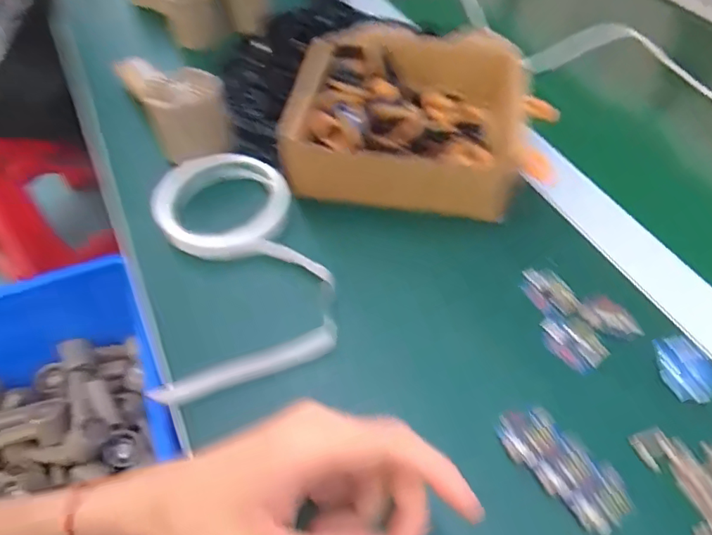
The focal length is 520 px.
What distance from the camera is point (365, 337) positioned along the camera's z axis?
17.82 inches

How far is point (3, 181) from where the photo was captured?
38.09 inches

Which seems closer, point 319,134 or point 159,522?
point 159,522

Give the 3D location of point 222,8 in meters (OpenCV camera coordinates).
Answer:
(-0.143, -0.277, 0.561)

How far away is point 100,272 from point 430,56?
0.654m

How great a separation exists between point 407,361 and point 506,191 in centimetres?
17.3

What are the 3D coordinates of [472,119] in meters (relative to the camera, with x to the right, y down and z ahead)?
(0.099, -0.126, 0.444)

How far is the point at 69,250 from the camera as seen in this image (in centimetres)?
110.4

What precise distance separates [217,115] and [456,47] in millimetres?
196

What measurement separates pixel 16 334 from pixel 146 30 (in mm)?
551

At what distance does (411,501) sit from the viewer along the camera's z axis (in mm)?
222

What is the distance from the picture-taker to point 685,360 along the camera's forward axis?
0.310 meters

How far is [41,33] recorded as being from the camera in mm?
730

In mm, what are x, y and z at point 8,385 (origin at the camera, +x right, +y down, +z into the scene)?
(-609, 206, 915)

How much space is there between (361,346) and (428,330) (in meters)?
0.060

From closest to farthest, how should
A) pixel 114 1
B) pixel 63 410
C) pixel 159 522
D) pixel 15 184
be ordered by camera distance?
pixel 159 522 → pixel 114 1 → pixel 63 410 → pixel 15 184

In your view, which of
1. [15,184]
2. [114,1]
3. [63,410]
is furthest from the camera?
[15,184]

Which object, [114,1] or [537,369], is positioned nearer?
[537,369]

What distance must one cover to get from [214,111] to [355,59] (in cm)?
13.3

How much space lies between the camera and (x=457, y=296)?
43.1 cm

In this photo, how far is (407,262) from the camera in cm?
41.7

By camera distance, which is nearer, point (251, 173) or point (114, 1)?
point (251, 173)

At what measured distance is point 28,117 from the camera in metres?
0.793
